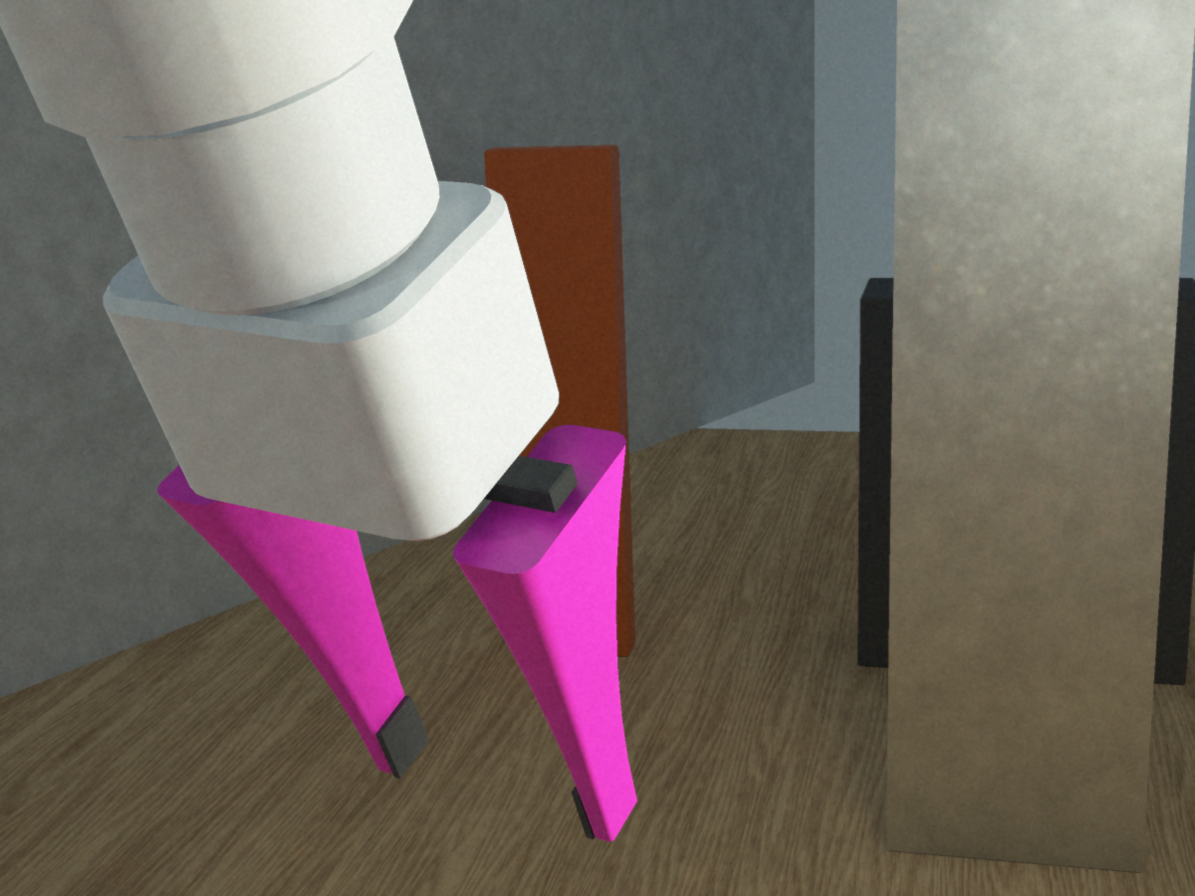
[INFO] lens-to-point at (264,165) distance: 25.9 cm
[INFO] the point at (224,14)–the point at (264,165) distance: 2.9 cm
[INFO] est. distance the point at (962,664) to the point at (120,495): 165.0 cm
[INFO] the point at (224,14) camera distance: 23.9 cm
[INFO] nearer the camera, the point at (962,664) or the point at (446,464): the point at (446,464)
[INFO] the point at (446,464) ↔ the point at (897,61) distance: 165.6 cm
